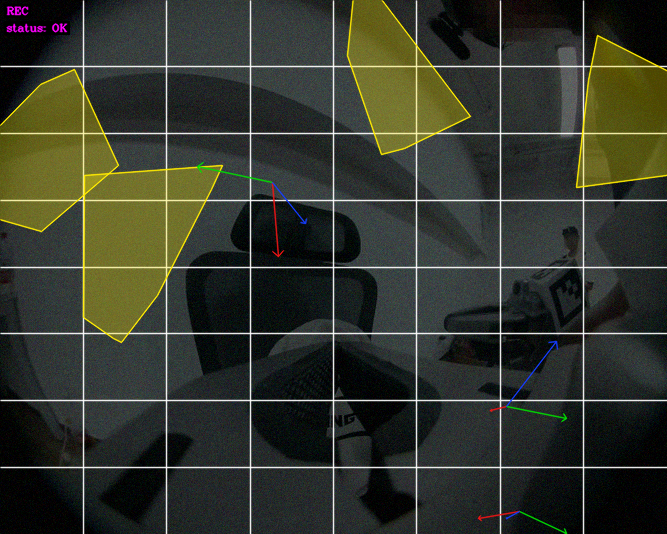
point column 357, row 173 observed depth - 25.6 inches
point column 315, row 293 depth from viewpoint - 17.5 inches
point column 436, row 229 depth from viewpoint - 44.0 inches
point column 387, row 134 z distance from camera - 20.5 inches
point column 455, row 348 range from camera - 60.4 inches
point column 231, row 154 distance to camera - 15.0 inches
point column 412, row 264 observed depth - 36.1 inches
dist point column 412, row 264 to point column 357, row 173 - 24.3 inches
